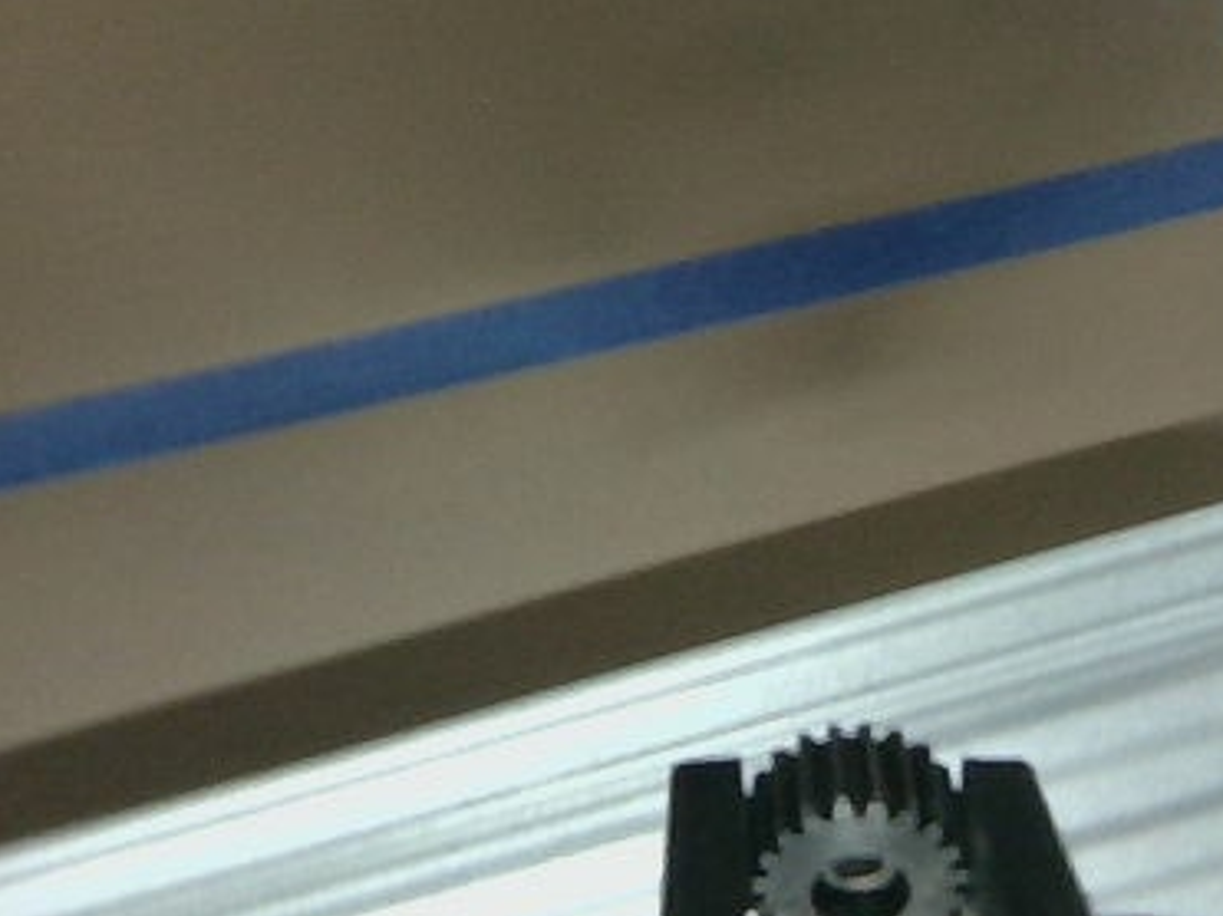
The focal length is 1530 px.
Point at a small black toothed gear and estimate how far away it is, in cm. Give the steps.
Position in the image: (858, 878)
Endpoints: (757, 851), (958, 844)
Apparent size = √((958 - 757)² + (851 - 844)²) = 201 px
True size ≈ 1.8 cm
Depth = focal length × true size / apparent size = 1530 × 1.8 / 201 = 13.7 cm
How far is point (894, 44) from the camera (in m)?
0.216
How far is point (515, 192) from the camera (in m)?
0.213
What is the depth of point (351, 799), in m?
0.213
